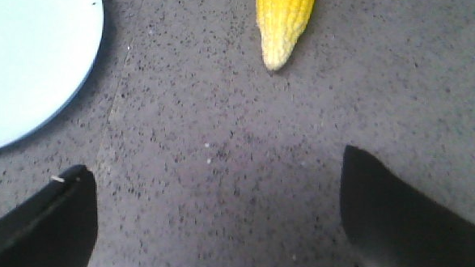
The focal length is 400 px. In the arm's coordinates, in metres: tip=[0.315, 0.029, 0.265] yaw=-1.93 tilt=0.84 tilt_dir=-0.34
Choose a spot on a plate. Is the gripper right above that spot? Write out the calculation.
Plate: at (30, 4)
Where the gripper would land: (229, 244)
Offset right in the image: about -0.155 m
Offset up in the image: about 0.182 m
Image right, in the arm's axes = (cos(yaw), sin(yaw)) = (cos(-1.93), sin(-1.93)) = (-0.352, -0.936)
Image up, in the arm's axes = (-sin(yaw), cos(yaw)) = (0.936, -0.352)
Move = offset right * image right + offset up * image up = -0.155 * (-0.352, -0.936) + 0.182 * (0.936, -0.352) = (0.225, 0.081) m
Goal = tip + move = (0.315, 0.029) + (0.225, 0.081) = (0.540, 0.110) m
Distance to move = sqrt(0.225^2 + 0.081^2) = 0.239 m
Lined up (within 0.02 m)? 0.239 >= 0.02, so no
